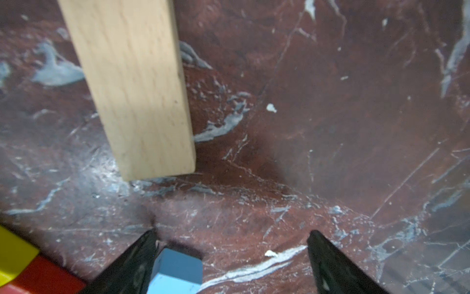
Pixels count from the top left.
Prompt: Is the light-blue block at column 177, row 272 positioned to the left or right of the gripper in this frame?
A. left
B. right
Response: A

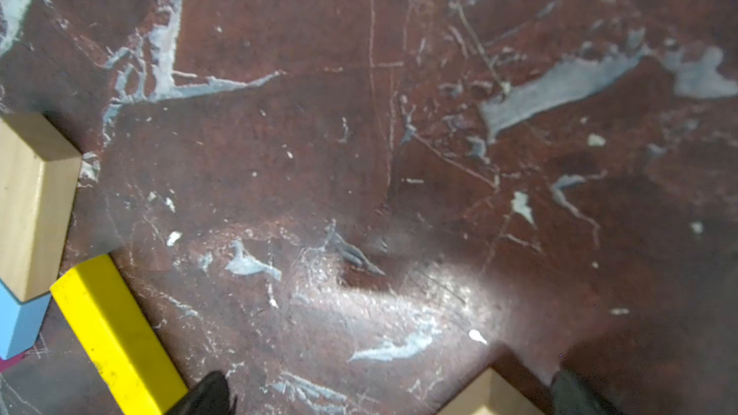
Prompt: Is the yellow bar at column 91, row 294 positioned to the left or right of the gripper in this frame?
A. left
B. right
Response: A

